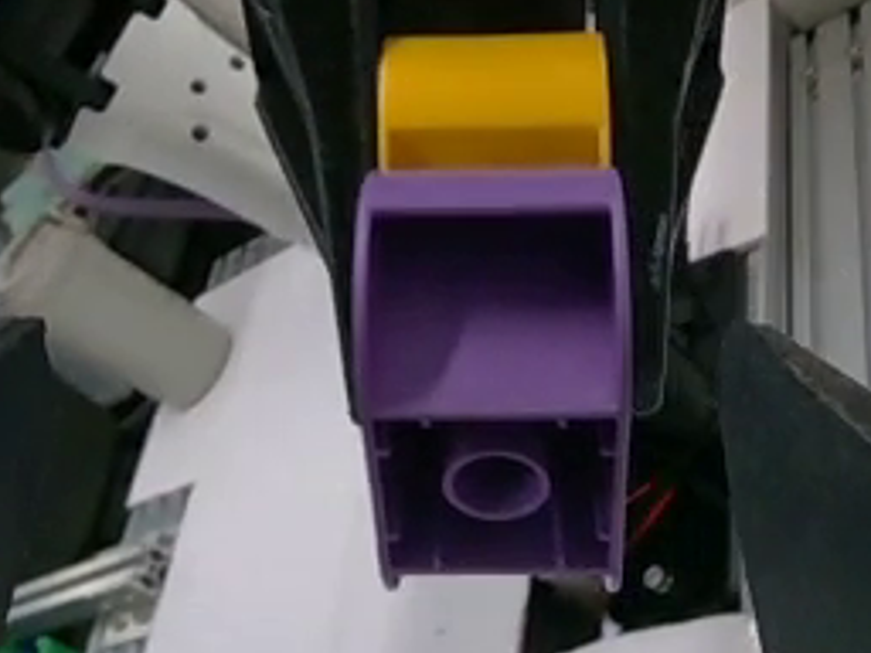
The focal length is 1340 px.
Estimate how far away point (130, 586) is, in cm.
94.5
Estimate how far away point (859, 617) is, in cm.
10.2
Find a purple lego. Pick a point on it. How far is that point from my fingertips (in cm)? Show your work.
Where the fingertips would meet: at (382, 346), depth: about 14.9 cm
Purple lego: at (491, 277), depth: about 16.1 cm
Ahead = object depth - fingertip depth = 16.1 - 14.9 = 1.2 cm
Right of the fingertips: about 1.3 cm
Down from the fingertips: about -0.7 cm
Distance = sqrt(ahead^2 + right^2 + down^2) = sqrt(1.2^2 + 1.3^2 + (-0.7)^2) = 1.9 cm
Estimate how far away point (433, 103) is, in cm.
18.1
